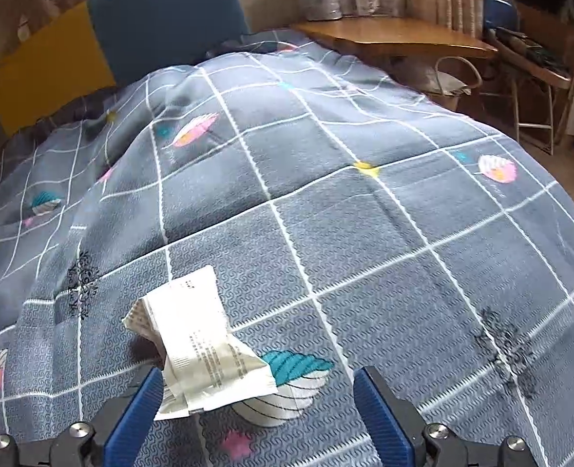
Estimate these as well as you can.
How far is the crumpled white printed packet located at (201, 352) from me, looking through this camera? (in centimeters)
Approximately 16.3 cm.
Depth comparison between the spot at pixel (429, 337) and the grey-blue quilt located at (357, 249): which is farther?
The grey-blue quilt located at (357, 249) is further.
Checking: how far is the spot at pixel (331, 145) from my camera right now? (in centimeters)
Close to 30.8 cm.
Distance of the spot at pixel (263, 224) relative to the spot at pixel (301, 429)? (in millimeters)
My estimate is 170 mm.
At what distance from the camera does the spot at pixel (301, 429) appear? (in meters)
Around 0.152 m.
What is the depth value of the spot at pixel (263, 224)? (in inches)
It's about 10.3 in away.
